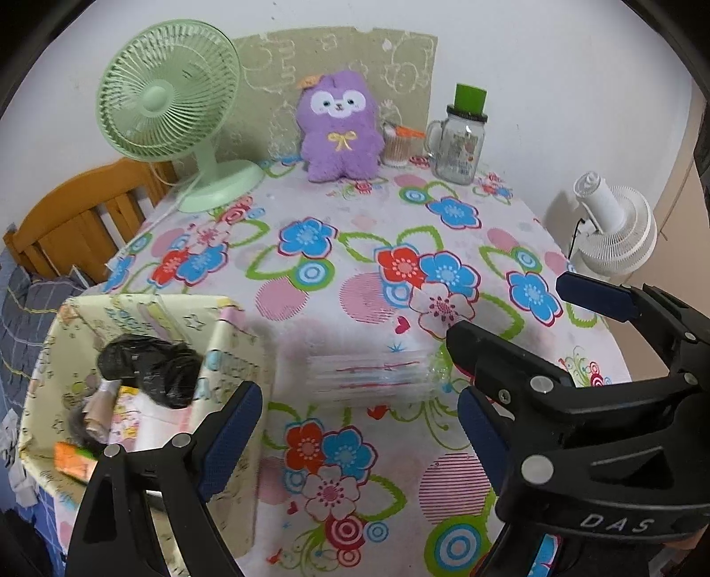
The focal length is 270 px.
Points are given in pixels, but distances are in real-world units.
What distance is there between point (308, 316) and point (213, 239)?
198mm

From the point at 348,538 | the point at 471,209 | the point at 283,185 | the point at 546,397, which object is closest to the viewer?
the point at 546,397

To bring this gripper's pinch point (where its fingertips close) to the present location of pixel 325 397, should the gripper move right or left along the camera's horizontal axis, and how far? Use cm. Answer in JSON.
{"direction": "left", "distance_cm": 2.6}

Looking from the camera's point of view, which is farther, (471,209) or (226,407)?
(471,209)

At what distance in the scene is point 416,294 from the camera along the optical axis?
0.896ft

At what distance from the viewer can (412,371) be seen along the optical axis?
0.732ft

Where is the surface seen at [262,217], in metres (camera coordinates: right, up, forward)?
(-0.137, 0.132, 0.356)

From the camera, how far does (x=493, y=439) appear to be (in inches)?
2.59

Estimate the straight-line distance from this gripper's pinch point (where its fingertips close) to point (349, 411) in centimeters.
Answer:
8.4

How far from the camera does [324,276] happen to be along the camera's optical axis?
286mm

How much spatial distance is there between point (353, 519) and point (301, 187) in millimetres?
440

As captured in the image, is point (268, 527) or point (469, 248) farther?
point (469, 248)

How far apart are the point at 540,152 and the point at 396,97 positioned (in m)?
0.403

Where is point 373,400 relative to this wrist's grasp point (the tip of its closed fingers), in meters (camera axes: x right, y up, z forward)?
(0.013, -0.037, 0.077)

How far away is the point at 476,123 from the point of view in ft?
1.119

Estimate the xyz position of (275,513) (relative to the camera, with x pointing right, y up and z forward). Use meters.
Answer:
(-0.060, -0.147, 0.150)

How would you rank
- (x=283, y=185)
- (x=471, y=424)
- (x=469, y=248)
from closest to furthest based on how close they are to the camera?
(x=471, y=424) → (x=469, y=248) → (x=283, y=185)

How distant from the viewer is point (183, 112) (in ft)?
0.718

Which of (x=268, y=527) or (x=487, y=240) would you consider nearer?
(x=268, y=527)

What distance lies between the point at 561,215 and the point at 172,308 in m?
0.968

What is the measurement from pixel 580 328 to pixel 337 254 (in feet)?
1.024

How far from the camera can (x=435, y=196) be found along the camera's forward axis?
1.312ft

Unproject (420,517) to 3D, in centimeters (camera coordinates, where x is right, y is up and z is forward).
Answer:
(4.4, -14.9, 15.1)

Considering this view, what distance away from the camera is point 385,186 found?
414 mm

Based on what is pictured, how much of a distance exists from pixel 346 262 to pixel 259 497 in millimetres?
245

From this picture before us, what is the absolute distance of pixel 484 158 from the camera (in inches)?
20.78

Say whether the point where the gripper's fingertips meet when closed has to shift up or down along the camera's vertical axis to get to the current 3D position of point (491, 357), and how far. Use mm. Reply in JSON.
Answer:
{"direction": "up", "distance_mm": 19}
